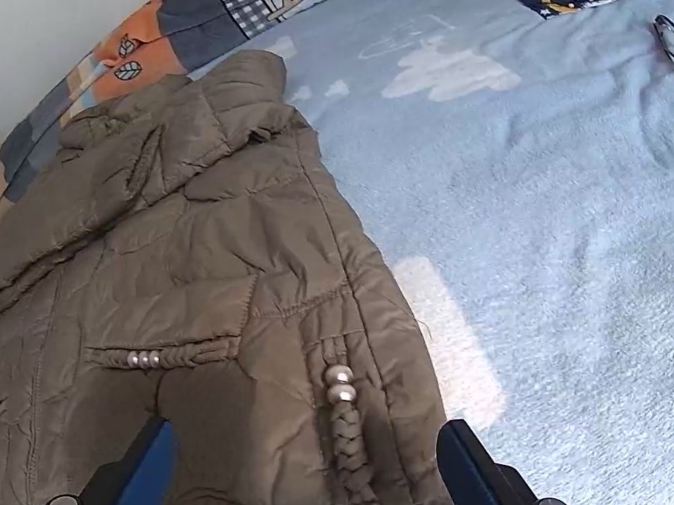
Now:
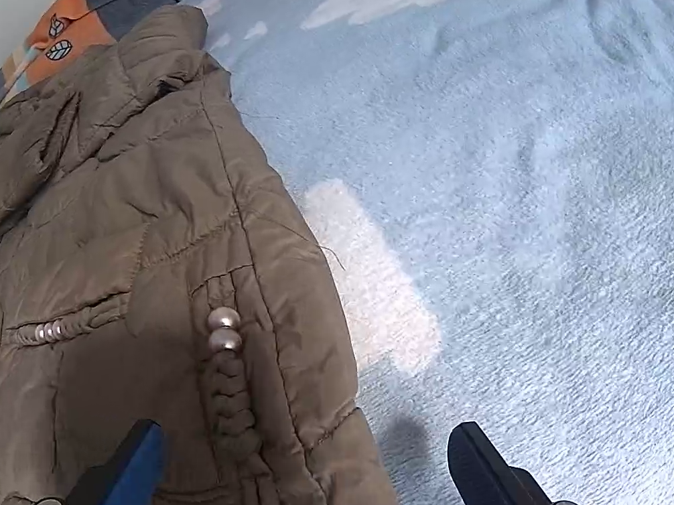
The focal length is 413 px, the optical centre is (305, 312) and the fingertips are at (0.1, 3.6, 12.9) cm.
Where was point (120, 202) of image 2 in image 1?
[223, 250]
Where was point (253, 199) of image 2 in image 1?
[363, 273]
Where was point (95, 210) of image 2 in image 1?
[195, 252]
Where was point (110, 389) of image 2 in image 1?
[219, 421]
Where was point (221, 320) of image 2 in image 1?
[338, 376]
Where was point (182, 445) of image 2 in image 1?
[294, 475]
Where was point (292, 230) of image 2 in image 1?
[396, 305]
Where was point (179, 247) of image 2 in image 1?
[291, 304]
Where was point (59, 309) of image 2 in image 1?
[158, 341]
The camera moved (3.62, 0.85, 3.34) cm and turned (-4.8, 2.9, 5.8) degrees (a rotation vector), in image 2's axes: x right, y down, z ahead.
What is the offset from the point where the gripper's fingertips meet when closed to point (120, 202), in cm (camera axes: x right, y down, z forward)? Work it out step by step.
Match in image 1: (223, 250)
Lens distortion: too large to triangulate
Depth by eye ≈ 20.8 cm
Right of the camera ≈ -10.3 cm
Down from the camera ≈ -6.1 cm
Offset = (right, down, depth) − fingertips = (-10.3, -6.1, 20.8) − (0.1, 3.6, 12.9) = (-10.4, -9.7, 7.9) cm
Is that point where the fingertips would close? no
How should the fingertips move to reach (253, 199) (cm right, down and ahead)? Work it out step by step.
Match in image 1: (363, 273)
Lens distortion: small
Corrected for the turn = (363, 273) rotated by (4.8, -2.9, -5.8) degrees = (336, 233)
Disparity in x = 336 − 253 = 83 px
Pixels from centre = 336 − 305 = 31 px
Depth = (focal length × move right − pixels from centre × move ahead) / disparity = (413 × 3.62 − 31 × 3.34) / 83 = (1495.06 − 103.54) / 83 = 1391.52 / 83 = 16.8 cm
Right of the camera ≈ -2.2 cm
Down from the camera ≈ -4.8 cm
Offset = (right, down, depth) − fingertips = (-2.2, -4.8, 16.8) − (0.1, 3.6, 12.9) = (-2.3, -8.4, 3.9) cm
Is that point where the fingertips would close? no
